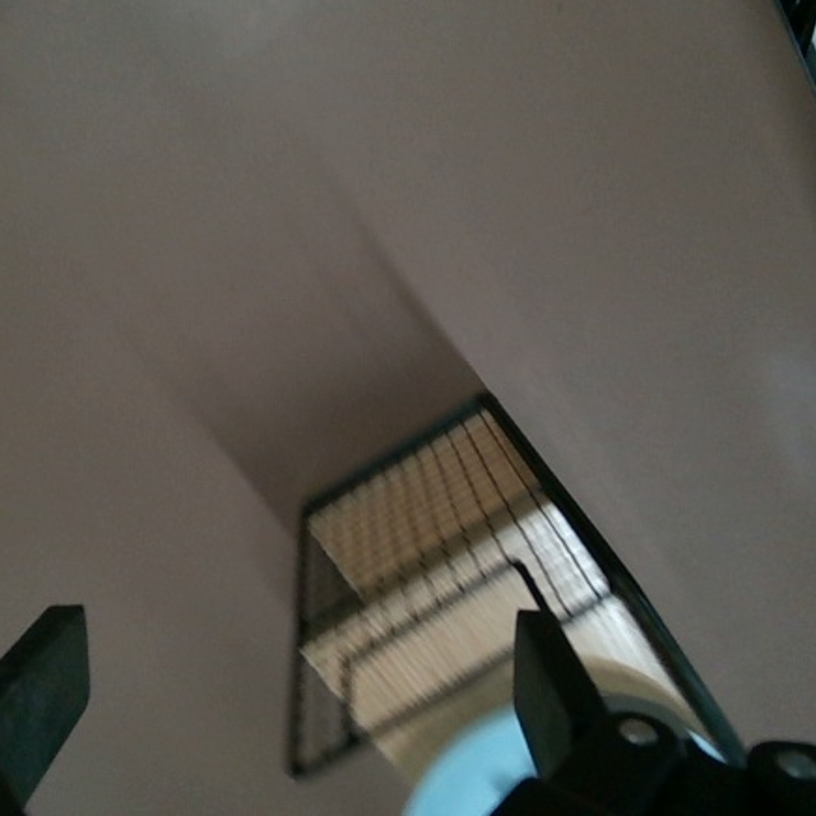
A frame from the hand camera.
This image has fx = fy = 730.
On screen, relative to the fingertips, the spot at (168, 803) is lower.
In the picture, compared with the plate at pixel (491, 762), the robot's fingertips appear higher.
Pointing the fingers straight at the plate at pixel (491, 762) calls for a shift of 8.8 cm to the right and 16.7 cm down.
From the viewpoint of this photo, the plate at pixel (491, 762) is 39.0 cm away.
